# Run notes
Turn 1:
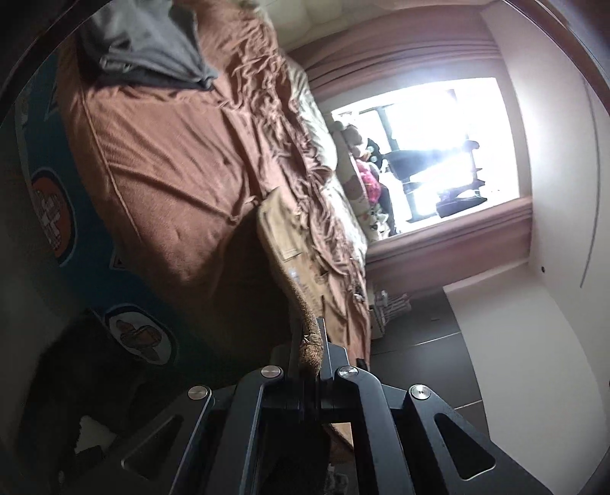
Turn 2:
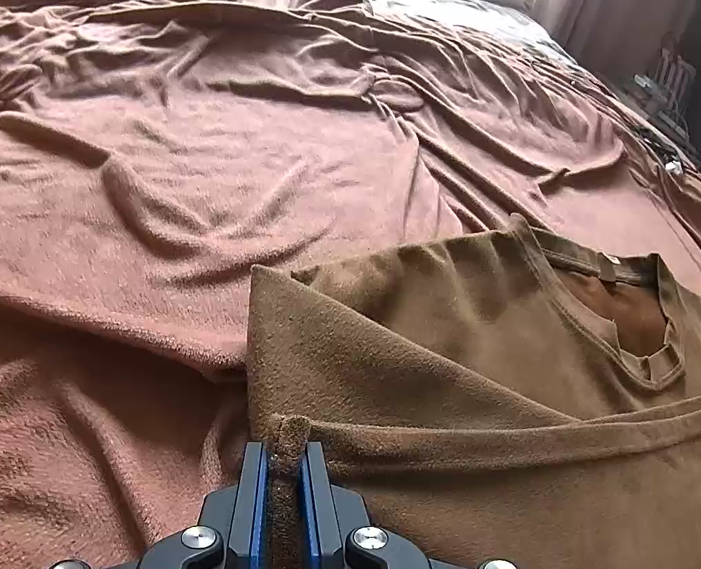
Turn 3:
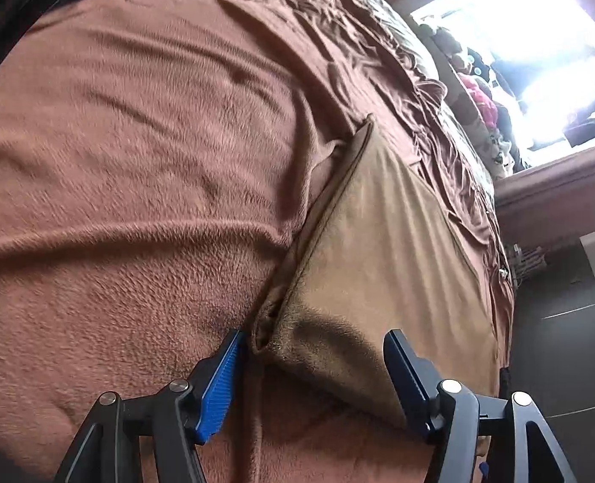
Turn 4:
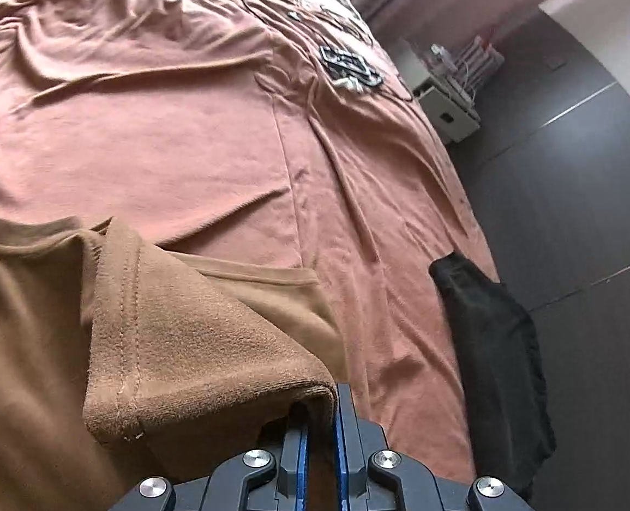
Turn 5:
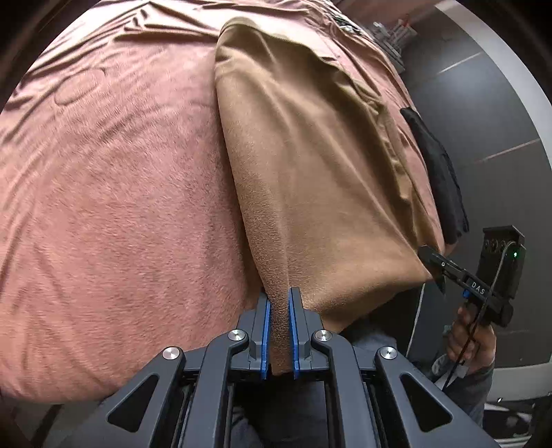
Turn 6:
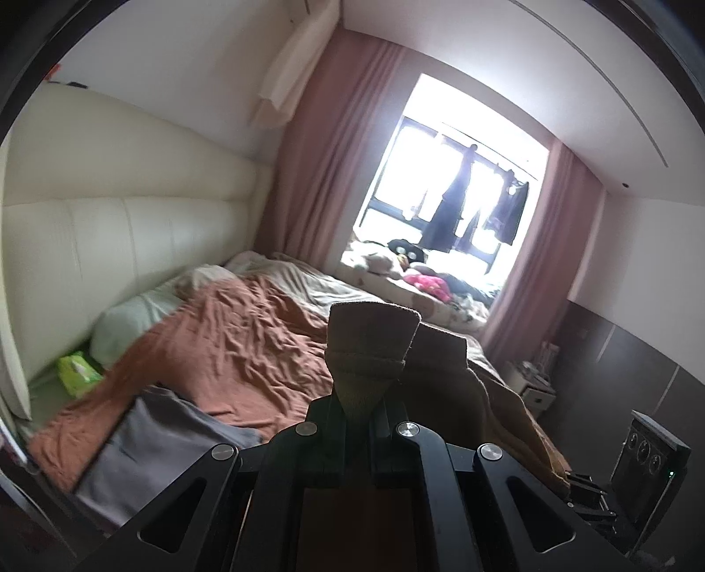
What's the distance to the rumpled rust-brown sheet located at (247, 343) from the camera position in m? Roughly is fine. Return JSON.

{"answer_m": 0.8}

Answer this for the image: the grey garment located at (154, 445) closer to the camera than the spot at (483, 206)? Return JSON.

{"answer": true}

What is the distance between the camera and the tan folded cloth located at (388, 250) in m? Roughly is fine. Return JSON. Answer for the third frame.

{"answer_m": 0.2}

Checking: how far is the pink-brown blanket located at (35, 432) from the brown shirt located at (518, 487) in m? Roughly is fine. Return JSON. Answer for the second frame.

{"answer_m": 0.2}

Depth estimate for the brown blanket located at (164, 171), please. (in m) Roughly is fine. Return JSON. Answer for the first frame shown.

{"answer_m": 0.3}

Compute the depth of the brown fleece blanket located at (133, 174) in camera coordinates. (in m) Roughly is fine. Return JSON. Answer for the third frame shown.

{"answer_m": 0.1}

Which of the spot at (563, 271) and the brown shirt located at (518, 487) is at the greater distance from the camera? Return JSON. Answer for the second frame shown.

{"answer": "spot at (563, 271)"}

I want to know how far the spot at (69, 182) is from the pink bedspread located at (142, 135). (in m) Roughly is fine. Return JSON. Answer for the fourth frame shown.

{"answer_m": 0.1}

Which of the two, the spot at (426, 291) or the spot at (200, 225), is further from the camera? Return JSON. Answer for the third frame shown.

{"answer": "spot at (426, 291)"}

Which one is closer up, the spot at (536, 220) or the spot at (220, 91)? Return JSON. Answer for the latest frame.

{"answer": "spot at (220, 91)"}

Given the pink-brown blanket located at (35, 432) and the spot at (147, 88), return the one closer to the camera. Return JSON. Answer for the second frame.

{"answer": "pink-brown blanket located at (35, 432)"}

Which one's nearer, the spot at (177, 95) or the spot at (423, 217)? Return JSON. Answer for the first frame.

{"answer": "spot at (177, 95)"}

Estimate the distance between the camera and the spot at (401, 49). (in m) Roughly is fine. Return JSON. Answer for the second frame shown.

{"answer_m": 0.5}

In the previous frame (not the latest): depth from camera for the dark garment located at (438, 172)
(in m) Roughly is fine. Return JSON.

{"answer_m": 0.4}

